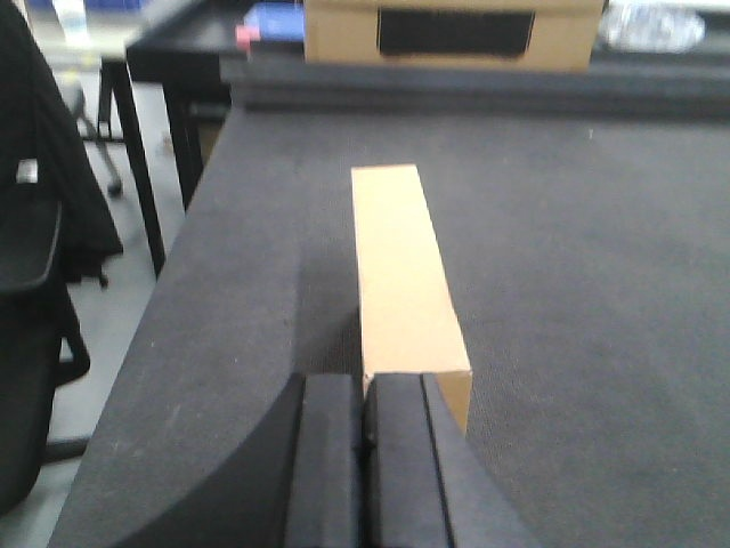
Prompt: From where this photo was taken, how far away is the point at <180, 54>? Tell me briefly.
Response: Relative to the camera, the point at <180, 54> sits at a depth of 1.27 m.

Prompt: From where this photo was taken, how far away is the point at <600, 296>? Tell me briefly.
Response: Relative to the camera, the point at <600, 296> sits at a depth of 0.57 m.

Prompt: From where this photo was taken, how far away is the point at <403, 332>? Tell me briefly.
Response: Relative to the camera, the point at <403, 332> sits at a depth of 0.30 m.

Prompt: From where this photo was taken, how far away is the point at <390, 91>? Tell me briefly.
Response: Relative to the camera, the point at <390, 91> sits at a depth of 0.92 m.

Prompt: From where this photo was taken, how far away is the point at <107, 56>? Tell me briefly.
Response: Relative to the camera, the point at <107, 56> sits at a depth of 1.28 m.

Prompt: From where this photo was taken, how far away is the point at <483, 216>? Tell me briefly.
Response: Relative to the camera, the point at <483, 216> sits at a depth of 0.68 m.

